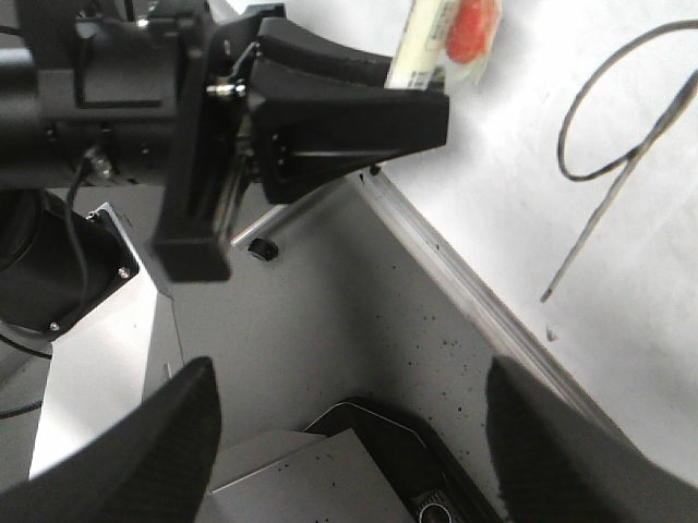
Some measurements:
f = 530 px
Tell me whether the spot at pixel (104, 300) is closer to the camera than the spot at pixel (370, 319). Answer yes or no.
Yes.
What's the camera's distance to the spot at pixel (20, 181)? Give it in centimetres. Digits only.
21.8
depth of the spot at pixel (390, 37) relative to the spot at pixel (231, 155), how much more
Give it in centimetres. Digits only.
6.5
